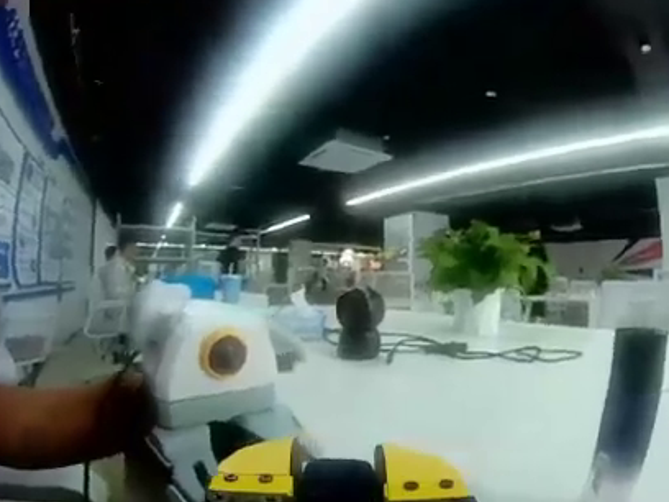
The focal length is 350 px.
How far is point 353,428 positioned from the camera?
32.1 cm

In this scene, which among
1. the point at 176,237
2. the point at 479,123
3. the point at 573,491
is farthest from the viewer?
the point at 176,237

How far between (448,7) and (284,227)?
4.11 m

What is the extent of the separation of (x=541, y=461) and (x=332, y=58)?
9.500 feet

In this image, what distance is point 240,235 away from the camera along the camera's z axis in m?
5.27

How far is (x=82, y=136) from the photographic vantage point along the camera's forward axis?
3.15m

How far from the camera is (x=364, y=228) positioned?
18.556 ft

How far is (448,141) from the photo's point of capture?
3752 mm

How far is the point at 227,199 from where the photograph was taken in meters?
5.35

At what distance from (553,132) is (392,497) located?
157.78 inches

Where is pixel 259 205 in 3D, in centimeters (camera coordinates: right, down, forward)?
(-117.7, -71.9, 539.4)

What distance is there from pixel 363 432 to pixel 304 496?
254 millimetres

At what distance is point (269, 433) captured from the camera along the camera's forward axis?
0.18m

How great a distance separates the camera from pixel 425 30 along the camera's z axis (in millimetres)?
2101

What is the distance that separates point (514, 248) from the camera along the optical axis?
851 millimetres

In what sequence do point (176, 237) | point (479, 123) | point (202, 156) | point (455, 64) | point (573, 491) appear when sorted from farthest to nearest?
point (176, 237), point (202, 156), point (479, 123), point (455, 64), point (573, 491)

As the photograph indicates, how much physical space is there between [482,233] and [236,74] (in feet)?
8.71

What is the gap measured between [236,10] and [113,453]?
2.56m

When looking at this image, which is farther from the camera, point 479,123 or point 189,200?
point 189,200

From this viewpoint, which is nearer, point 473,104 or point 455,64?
point 455,64

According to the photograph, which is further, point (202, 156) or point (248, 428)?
point (202, 156)

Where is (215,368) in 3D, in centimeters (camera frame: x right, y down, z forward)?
(-6.4, 6.1, 16.9)

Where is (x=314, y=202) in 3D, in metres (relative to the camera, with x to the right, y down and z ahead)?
(-0.330, -0.779, 5.562)
